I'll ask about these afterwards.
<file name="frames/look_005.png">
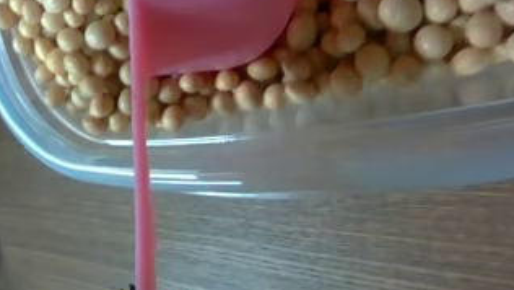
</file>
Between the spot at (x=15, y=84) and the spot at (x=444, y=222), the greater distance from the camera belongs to the spot at (x=444, y=222).
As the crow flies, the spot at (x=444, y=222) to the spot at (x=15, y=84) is 12.9cm.
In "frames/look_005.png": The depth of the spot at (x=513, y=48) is 10.3cm.
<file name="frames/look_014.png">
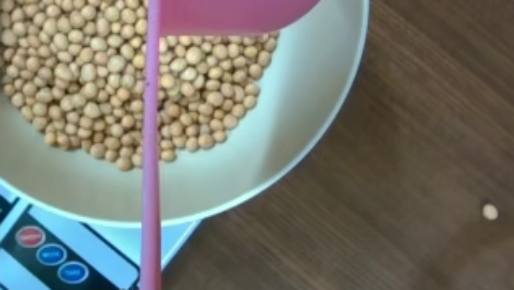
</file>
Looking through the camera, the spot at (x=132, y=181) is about 22.7cm away.
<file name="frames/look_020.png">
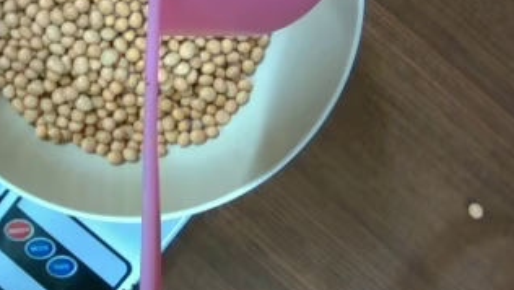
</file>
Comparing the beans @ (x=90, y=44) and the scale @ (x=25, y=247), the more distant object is the scale.
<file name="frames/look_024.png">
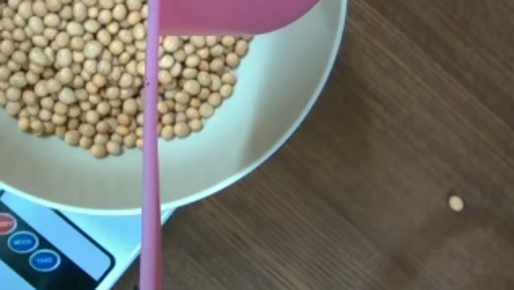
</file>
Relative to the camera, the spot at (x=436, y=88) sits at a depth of 31.6cm.
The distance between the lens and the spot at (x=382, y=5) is 31.0cm.
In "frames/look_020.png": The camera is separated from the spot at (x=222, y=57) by 24.0cm.
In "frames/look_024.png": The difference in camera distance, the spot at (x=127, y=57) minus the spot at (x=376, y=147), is -8.4cm.
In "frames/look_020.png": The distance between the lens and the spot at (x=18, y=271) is 25.1cm.
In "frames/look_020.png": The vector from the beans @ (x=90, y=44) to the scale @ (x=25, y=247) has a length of 11.0cm.
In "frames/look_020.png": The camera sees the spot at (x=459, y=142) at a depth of 31.5cm.
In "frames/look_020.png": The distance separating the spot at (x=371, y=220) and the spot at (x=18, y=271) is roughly 18.9cm.
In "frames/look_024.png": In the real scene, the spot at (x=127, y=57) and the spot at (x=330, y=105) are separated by 12.4cm, point to point.
